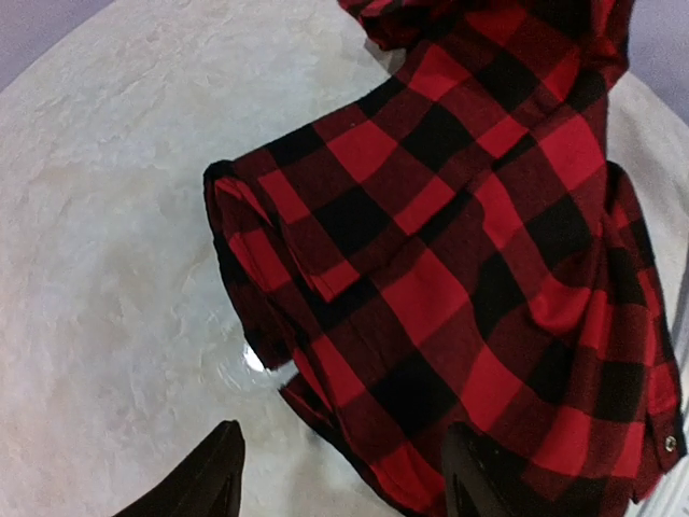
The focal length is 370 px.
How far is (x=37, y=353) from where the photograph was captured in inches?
7.55

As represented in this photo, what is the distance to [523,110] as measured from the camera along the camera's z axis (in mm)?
219

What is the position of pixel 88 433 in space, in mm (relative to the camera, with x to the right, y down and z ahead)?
(-164, 117, 178)

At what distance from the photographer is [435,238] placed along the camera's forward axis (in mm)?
205

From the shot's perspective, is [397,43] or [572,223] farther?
[397,43]

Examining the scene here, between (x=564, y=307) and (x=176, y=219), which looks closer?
(x=564, y=307)

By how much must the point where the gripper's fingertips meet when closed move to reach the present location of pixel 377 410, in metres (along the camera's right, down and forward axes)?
(0.019, 0.035, 0.098)

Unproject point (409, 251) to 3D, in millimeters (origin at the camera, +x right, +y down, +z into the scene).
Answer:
(40, -1, 213)

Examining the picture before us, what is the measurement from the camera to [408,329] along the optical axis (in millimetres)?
200

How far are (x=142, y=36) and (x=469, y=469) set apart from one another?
0.437 meters

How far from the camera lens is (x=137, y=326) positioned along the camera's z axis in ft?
0.674

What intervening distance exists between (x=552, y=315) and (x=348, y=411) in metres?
0.140

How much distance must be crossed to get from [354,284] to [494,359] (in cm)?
9.7

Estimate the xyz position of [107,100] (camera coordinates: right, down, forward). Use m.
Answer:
(-0.216, -0.141, 0.269)

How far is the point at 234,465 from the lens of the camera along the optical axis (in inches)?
3.32

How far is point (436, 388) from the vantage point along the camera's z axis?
0.614 feet

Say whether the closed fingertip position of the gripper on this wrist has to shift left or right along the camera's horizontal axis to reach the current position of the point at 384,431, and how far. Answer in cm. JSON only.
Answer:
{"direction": "right", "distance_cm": 2.3}

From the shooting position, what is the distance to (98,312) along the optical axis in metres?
0.206

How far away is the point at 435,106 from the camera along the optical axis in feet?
0.769

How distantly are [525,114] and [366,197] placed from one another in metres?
0.127

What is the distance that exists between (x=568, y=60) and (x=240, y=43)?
0.922ft

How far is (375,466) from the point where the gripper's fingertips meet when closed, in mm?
110

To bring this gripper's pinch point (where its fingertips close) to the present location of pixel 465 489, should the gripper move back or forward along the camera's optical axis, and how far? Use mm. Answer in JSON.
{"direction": "back", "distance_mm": 18}

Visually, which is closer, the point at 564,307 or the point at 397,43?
the point at 564,307

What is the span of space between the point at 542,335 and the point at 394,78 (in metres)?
0.215
